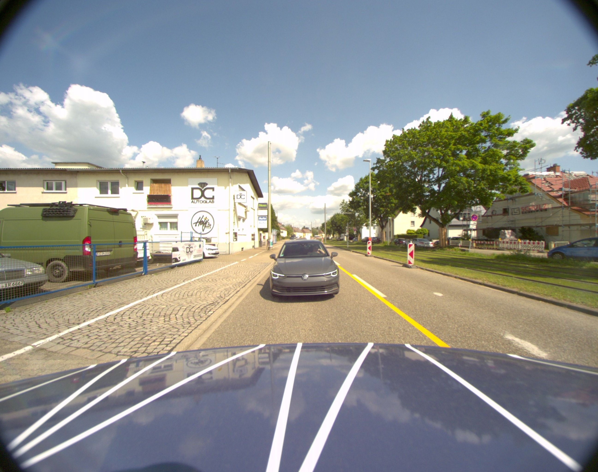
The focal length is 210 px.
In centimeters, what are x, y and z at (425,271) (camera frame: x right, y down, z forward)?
(576, 150, 962)

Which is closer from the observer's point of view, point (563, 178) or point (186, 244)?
point (186, 244)

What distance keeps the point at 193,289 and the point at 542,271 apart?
15.3 m

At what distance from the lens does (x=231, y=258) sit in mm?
15902

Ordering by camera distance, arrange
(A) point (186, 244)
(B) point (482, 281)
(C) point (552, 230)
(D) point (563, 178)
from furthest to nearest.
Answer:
(D) point (563, 178) > (C) point (552, 230) > (A) point (186, 244) > (B) point (482, 281)

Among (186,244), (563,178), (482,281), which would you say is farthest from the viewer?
(563,178)

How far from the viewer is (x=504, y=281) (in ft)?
25.3

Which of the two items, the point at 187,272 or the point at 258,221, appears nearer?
the point at 187,272

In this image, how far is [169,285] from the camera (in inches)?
274

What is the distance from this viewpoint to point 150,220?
17.6 meters

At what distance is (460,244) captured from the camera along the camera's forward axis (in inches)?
1213

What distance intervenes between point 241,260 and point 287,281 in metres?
10.4

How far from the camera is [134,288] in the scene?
6.64 meters

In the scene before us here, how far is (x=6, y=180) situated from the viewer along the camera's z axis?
1795 centimetres

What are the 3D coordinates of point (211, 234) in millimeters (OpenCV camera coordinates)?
(-7580, -293, 17882)

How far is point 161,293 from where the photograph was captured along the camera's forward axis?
6.15 m

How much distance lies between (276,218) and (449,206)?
185ft

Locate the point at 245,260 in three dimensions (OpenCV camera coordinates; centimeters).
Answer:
(-391, 155, 1508)

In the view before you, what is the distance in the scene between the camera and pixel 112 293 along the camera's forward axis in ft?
19.9

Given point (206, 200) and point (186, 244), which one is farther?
point (206, 200)

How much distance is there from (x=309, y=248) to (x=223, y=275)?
4455mm

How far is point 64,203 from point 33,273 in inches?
751

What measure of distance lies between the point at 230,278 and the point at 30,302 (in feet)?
16.1
